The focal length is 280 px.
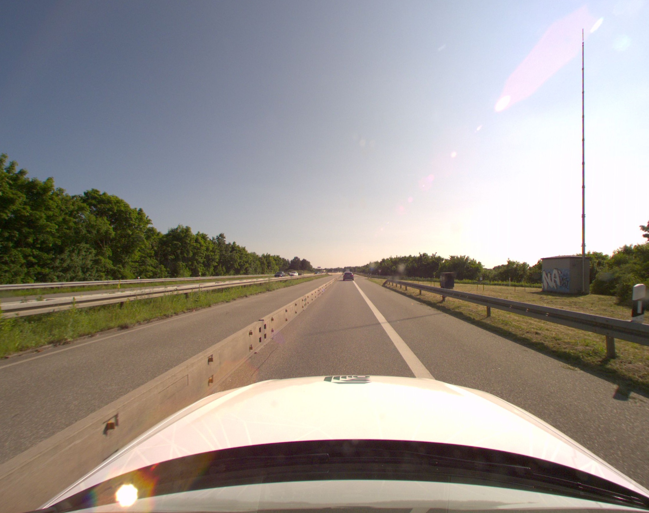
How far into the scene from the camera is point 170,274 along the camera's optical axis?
145 ft

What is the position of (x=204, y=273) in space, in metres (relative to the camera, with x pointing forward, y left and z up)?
(52.78, 21.63, -3.13)

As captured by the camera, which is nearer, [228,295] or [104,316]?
[104,316]

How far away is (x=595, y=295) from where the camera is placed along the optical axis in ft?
63.3

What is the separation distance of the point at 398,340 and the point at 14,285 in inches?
1002

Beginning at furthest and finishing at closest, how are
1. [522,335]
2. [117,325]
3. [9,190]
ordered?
[9,190], [117,325], [522,335]

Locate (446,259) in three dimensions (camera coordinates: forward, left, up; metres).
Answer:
(56.72, -25.46, -0.59)

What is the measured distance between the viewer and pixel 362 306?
11839 mm

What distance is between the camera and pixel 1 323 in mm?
5750

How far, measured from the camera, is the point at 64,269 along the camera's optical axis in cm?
2648

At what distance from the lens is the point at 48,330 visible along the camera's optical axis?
693 cm

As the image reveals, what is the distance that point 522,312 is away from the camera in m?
6.37

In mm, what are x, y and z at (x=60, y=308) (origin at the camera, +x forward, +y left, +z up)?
(7661, 6756, -1333)

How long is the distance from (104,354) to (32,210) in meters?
26.0

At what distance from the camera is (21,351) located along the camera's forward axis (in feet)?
19.4

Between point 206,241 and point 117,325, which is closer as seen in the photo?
point 117,325

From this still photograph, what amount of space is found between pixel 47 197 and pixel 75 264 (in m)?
6.24

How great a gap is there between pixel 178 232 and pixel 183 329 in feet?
138

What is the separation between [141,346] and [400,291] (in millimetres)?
16206

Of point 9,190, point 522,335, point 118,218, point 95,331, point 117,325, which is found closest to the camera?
point 522,335

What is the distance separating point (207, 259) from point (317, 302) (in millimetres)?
44759

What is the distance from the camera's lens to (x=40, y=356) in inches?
224

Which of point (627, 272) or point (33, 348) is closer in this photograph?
point (33, 348)
